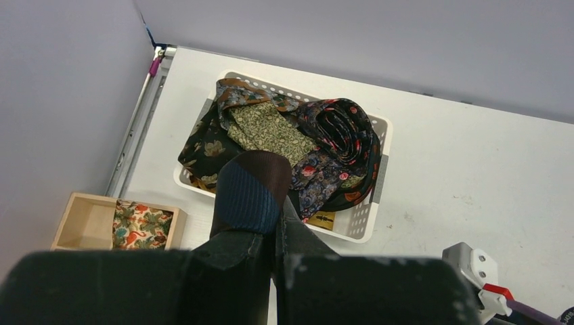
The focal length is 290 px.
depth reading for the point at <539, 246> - 51.6cm.
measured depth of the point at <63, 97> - 38.0cm.
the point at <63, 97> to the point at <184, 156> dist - 17.2cm.
